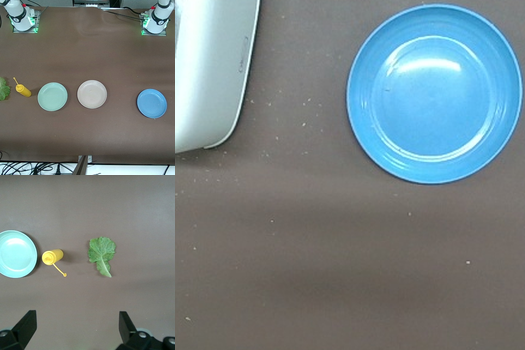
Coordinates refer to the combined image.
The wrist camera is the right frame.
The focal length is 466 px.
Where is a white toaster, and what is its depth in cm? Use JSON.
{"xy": [212, 39], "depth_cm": 40.6}
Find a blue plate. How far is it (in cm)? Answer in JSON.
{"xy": [435, 92], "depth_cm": 54.2}
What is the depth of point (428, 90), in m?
0.541
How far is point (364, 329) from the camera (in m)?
0.623
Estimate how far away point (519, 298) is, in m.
0.607
